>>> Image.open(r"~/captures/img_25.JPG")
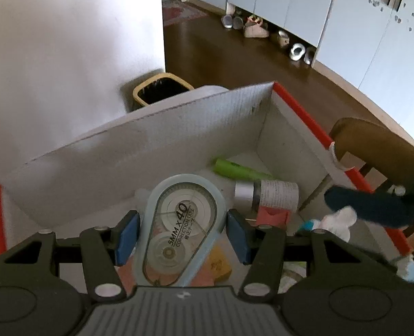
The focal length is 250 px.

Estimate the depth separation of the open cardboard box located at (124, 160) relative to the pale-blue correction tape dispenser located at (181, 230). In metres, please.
0.076

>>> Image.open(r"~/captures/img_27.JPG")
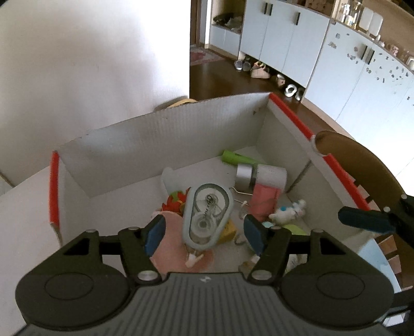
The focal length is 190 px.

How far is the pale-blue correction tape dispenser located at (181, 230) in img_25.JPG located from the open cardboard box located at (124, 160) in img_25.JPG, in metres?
0.106

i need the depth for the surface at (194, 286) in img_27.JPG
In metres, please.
0.051

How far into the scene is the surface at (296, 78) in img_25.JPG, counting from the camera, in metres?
1.701

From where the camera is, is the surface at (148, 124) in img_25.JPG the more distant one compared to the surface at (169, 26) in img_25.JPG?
No

